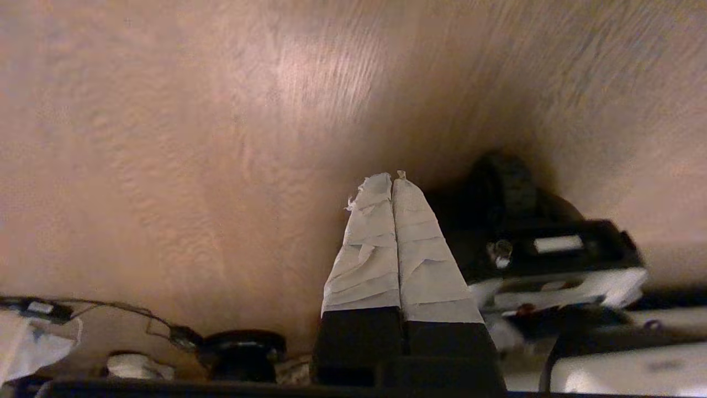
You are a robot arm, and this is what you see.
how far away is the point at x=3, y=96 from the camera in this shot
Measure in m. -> 0.391 metres
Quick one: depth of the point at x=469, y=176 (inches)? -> 23.5 inches
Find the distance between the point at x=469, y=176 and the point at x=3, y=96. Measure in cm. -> 61.8 centimetres
